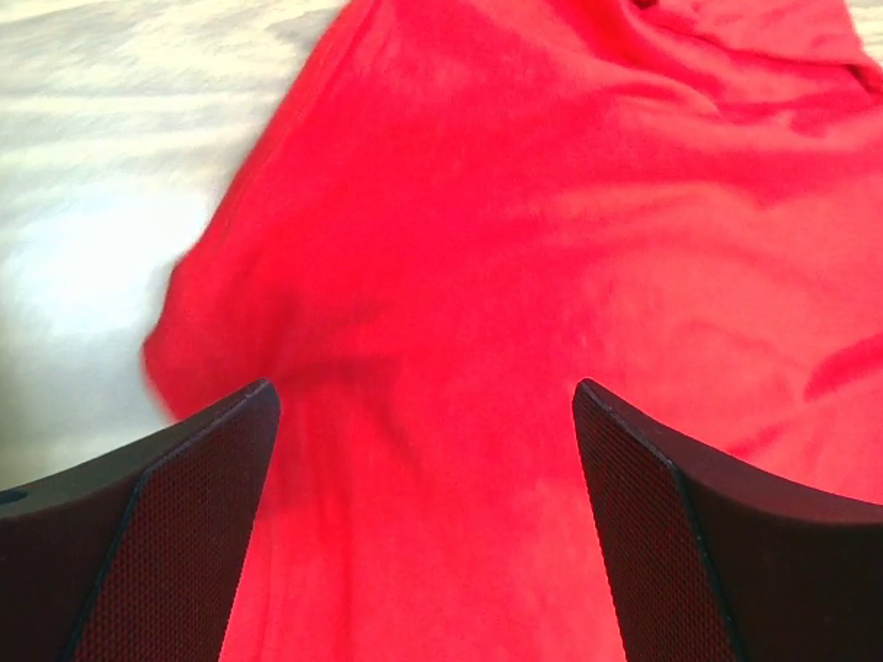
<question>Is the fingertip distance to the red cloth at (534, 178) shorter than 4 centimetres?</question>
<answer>no</answer>
